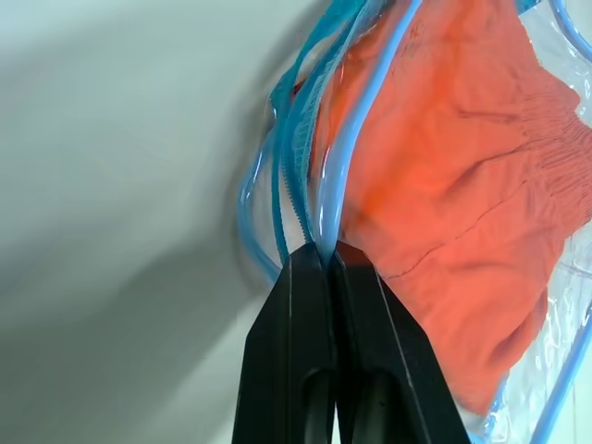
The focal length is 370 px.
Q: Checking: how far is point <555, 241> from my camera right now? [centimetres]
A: about 20.0 centimetres
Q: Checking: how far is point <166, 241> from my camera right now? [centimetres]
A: about 10.2 centimetres
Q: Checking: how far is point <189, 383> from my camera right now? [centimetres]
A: about 9.9 centimetres
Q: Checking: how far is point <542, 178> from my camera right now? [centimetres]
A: about 20.0 centimetres
